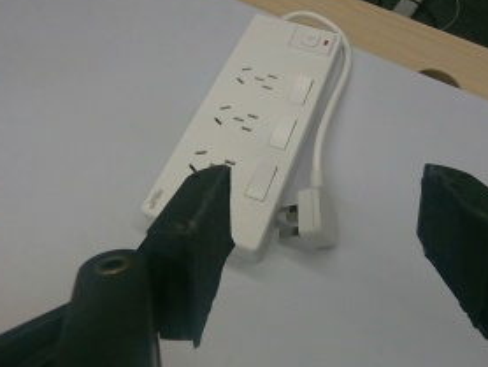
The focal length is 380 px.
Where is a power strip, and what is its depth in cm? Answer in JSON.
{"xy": [251, 123], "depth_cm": 29.2}
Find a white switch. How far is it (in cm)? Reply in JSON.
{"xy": [302, 85], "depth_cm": 31.2}
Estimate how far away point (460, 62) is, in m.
0.398
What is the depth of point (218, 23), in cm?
38.4
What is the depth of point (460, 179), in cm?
8.9
